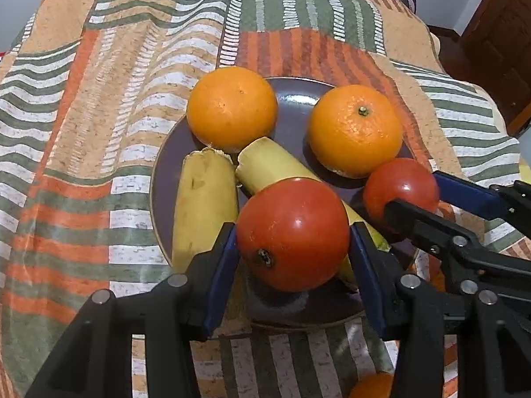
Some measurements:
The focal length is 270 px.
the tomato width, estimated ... 4.5 cm
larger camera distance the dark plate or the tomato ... the dark plate
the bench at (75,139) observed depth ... 17.3 cm
